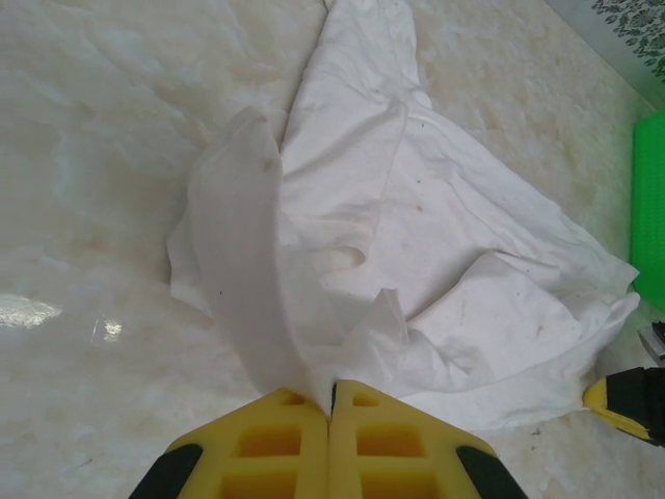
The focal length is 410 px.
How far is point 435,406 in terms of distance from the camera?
35.3cm

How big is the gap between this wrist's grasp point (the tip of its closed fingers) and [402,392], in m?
0.237

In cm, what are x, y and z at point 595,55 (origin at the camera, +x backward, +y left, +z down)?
(-63.3, -42.3, -30.9)

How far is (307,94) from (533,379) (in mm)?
366

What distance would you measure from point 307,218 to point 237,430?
0.812 feet

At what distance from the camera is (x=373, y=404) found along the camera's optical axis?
7.9 cm

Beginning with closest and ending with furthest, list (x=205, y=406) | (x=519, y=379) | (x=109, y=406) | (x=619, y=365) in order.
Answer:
1. (x=109, y=406)
2. (x=205, y=406)
3. (x=519, y=379)
4. (x=619, y=365)

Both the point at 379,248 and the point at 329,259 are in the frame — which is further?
the point at 379,248

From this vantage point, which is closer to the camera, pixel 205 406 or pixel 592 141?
pixel 205 406

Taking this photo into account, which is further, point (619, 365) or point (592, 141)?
point (592, 141)

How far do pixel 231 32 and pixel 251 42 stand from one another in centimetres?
1.7

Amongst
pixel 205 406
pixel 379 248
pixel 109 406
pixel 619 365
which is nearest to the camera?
pixel 109 406

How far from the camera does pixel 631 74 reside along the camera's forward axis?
2.176ft

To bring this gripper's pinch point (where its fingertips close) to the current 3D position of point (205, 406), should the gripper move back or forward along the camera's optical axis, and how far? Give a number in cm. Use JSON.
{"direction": "forward", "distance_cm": 16.4}

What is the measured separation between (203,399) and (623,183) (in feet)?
2.204

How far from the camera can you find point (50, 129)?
0.237 m

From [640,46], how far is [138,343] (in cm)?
78.7

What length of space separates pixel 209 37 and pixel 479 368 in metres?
0.347

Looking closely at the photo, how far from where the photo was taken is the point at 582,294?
413 millimetres

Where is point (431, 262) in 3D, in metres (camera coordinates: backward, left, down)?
(-0.377, -0.098, 0.009)

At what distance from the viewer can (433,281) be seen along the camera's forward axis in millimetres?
375

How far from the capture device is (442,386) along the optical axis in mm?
322

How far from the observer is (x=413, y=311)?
1.171 feet

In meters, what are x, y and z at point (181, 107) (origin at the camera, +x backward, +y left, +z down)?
(-0.280, 0.099, -0.100)

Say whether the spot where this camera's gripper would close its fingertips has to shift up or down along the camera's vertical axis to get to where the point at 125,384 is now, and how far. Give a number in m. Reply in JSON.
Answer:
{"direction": "down", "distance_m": 0.042}

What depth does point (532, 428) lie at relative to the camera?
41.8cm

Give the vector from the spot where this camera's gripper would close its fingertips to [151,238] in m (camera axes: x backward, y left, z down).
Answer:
(-0.163, 0.111, -0.043)
